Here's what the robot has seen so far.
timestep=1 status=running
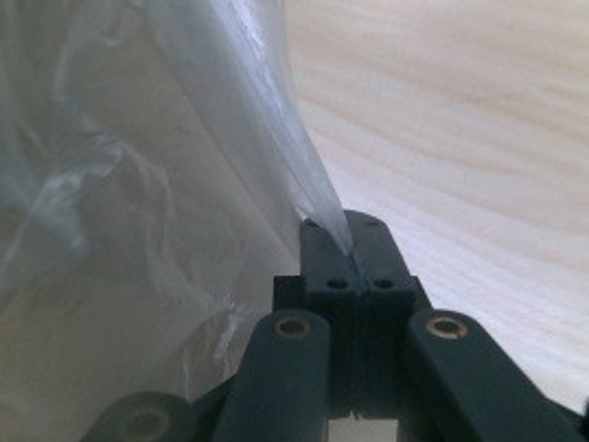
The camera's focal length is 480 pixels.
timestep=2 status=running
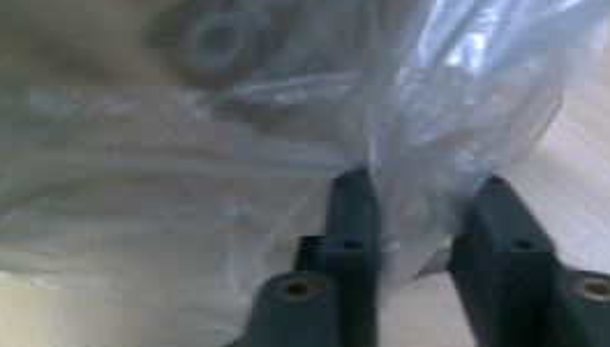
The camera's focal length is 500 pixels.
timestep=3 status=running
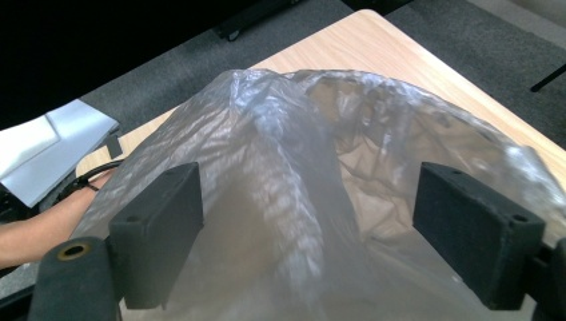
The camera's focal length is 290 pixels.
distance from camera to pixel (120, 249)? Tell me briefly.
Somewhere near 0.066 metres.

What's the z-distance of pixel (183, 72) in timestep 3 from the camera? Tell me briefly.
About 1.549 metres from the camera.

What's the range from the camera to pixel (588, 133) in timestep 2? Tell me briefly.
Around 0.238 metres.

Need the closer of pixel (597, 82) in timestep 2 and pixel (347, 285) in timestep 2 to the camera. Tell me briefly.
Pixel (347, 285) in timestep 2 is nearer.

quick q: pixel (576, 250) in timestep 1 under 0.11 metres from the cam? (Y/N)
N

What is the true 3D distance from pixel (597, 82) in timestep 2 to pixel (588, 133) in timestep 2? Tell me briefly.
~0.030 metres

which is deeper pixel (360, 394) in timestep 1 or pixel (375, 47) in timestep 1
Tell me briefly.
My answer is pixel (375, 47) in timestep 1.

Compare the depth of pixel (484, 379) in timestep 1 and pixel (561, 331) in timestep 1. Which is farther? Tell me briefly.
The farther one is pixel (561, 331) in timestep 1.

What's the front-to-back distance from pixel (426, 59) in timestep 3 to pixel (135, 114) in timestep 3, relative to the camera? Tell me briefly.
0.994 metres.

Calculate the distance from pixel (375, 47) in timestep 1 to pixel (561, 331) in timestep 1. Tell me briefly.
0.171 metres or so.

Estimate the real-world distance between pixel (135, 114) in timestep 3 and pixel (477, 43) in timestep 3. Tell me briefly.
~1.663 metres

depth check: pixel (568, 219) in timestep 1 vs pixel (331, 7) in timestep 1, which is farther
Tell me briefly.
Pixel (331, 7) in timestep 1 is farther.

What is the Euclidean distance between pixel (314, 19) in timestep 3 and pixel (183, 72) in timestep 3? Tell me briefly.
About 0.771 metres.

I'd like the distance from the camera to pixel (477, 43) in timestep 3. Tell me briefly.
It's about 1.310 metres away.

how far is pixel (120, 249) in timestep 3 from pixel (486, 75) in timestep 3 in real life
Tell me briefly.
That's roughly 1.513 metres.

